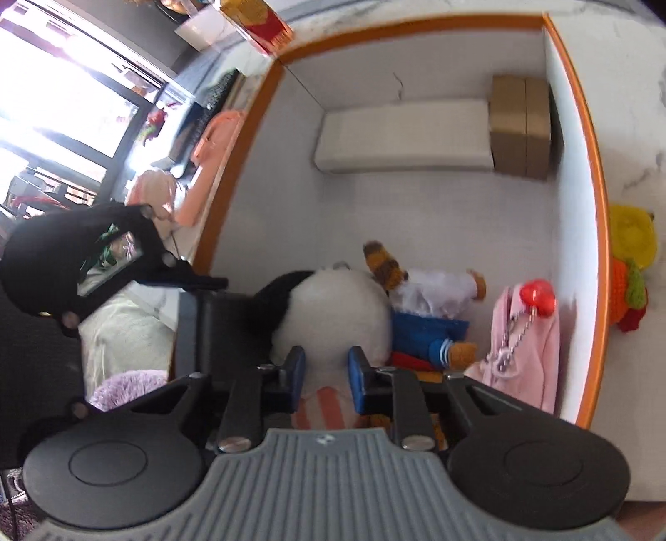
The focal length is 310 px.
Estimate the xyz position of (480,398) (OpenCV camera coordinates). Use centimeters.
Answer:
(4.3, 3.3, 7.6)

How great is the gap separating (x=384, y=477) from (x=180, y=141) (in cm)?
52.2

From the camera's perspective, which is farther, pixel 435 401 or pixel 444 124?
pixel 444 124

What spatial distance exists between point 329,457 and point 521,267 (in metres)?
0.199

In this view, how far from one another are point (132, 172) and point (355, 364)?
7.501 ft

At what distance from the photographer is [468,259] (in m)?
0.211

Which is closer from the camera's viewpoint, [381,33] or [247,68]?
[381,33]

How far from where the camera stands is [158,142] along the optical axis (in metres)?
0.452

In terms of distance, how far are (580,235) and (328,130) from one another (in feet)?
0.753

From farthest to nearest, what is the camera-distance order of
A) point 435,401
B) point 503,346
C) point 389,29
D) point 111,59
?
point 111,59 > point 389,29 > point 503,346 > point 435,401

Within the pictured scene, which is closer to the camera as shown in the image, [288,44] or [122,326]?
[288,44]

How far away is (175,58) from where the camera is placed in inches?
70.93

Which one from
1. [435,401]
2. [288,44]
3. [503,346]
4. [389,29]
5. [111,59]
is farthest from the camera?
[111,59]

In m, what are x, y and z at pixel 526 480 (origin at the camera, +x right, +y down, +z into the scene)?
(0.036, 0.036, 0.039)

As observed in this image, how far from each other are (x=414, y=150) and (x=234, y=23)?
41.2cm

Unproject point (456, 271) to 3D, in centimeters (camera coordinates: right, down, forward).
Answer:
(9.3, -0.7, 21.4)

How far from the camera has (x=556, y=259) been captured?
171 millimetres

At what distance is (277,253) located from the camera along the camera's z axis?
245 mm

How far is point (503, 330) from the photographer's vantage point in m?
0.126

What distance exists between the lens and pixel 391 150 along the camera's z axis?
232mm

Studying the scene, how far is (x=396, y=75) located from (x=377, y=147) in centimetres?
6.5

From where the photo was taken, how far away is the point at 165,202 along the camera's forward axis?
40.0cm

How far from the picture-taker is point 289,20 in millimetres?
1271
